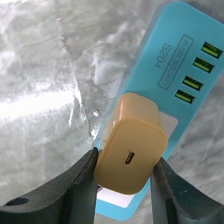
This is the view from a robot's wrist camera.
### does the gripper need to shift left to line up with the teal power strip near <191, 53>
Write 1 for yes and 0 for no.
0

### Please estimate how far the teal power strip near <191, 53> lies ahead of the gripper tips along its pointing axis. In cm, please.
4.3 cm or so.

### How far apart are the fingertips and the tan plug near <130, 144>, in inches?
The gap is 1.3 in.

